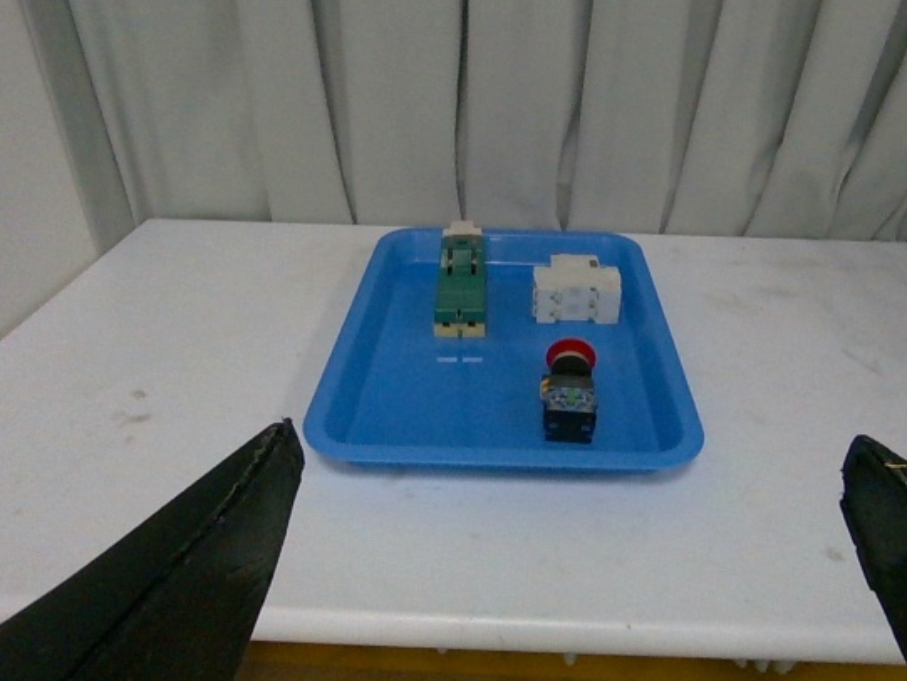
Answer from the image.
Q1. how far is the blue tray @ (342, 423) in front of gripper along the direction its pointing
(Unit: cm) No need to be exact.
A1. I'd say 28 cm.

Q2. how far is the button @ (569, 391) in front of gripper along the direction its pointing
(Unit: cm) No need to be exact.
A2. I'd say 29 cm.

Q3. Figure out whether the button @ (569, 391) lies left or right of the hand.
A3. Easy: right.

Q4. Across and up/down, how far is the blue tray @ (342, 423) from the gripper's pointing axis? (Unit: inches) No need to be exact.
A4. The gripper should go 5 in to the left and 10 in down.

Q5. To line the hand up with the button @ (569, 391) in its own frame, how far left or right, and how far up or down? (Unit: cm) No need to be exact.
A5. The alignment correction needed for the button @ (569, 391) in the tool frame is 4 cm to the right and 23 cm down.

